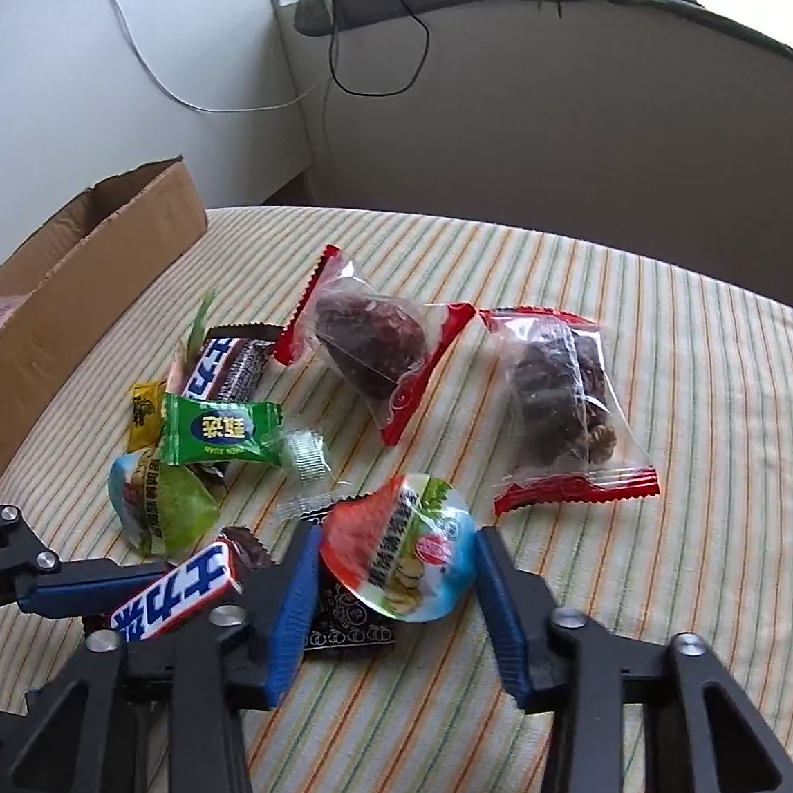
[request] Someone meant to say 'the right one' of the round jelly cup and the green candy seen at [213, 431], as the camera sees them, but said 'the left one' by mistake. Which did they intend, the green candy seen at [213, 431] or the round jelly cup?
[reply] the round jelly cup
[request] If the robot kept only the left half of the image, would the part of the walnut bag seen at [563, 399] still be visible?
[reply] no
[request] From the camera's view, which way should the round jelly cup not be slid if it is meant to get closer to the green candy seen at [213, 431] sideways: right or left?
[reply] right
[request] If you stood in front of the camera, facing it, which way, left or right, would you turn your head to look straight at the cardboard box seen at [65, 323]?
[reply] right
